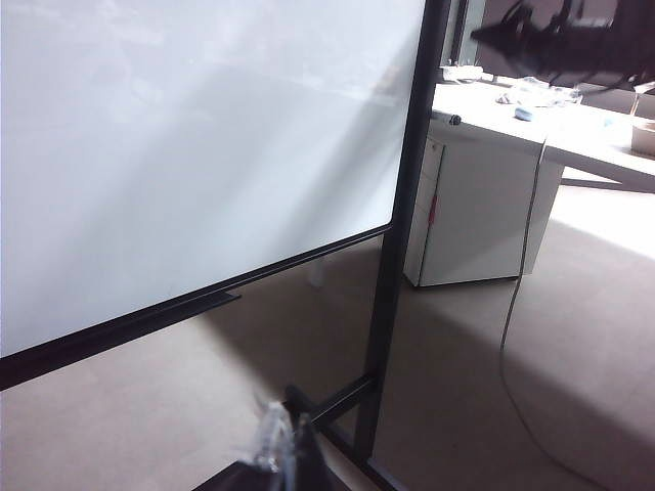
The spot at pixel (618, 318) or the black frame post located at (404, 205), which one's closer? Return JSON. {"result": "black frame post located at (404, 205)"}
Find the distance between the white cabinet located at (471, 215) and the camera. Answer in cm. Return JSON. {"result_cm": 192.8}
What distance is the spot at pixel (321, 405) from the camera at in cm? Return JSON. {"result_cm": 93.8}
